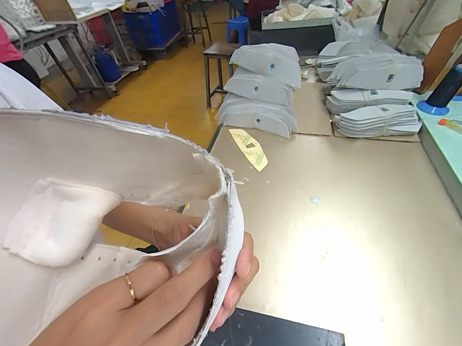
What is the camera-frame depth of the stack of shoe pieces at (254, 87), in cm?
59.7
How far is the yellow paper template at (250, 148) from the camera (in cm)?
55.1
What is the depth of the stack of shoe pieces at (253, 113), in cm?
59.5
